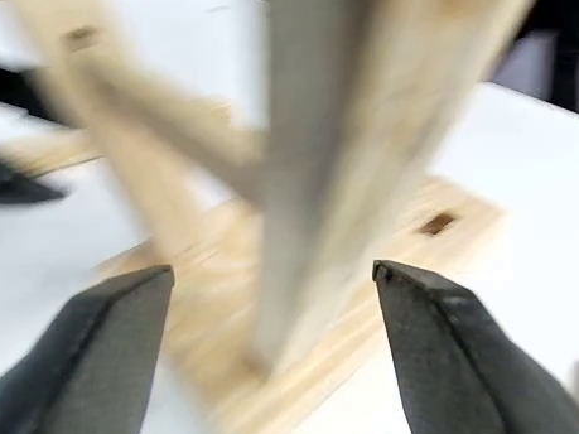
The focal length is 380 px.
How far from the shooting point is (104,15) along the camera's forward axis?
0.530ft

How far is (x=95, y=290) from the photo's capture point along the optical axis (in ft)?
0.25

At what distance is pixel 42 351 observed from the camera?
60 millimetres

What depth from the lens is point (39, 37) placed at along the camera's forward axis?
0.487ft

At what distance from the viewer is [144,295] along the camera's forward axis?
3.31 inches

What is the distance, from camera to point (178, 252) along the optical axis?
248mm

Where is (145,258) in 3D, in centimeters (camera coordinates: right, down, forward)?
(-9.5, 2.7, 25.2)

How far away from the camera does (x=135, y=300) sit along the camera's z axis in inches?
3.12

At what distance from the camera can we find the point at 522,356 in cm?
6.0

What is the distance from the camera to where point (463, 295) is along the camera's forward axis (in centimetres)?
7.2

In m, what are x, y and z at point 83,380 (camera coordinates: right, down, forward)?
(-0.032, 0.025, 0.059)
